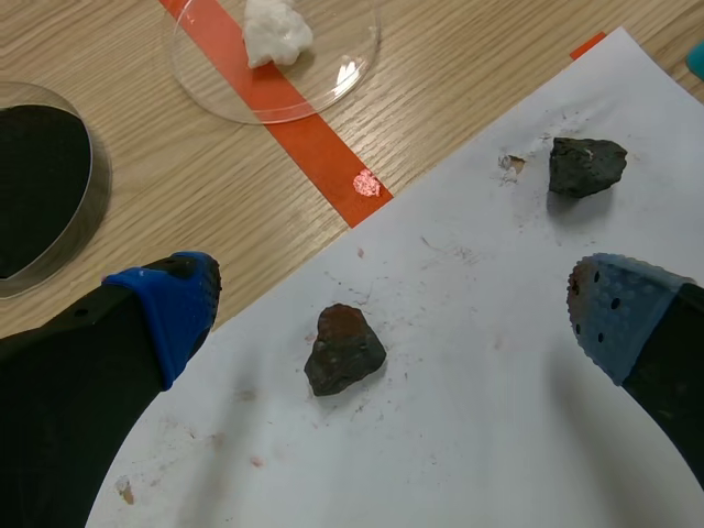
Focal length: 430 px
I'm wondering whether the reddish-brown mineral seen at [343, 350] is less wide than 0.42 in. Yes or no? No.
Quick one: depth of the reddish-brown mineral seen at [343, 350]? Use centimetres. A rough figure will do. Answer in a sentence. The reddish-brown mineral seen at [343, 350] has a depth from the camera of 13 cm.
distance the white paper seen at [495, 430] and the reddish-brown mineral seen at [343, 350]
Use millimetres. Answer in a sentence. The distance separating the white paper seen at [495, 430] and the reddish-brown mineral seen at [343, 350] is roughly 55 mm.
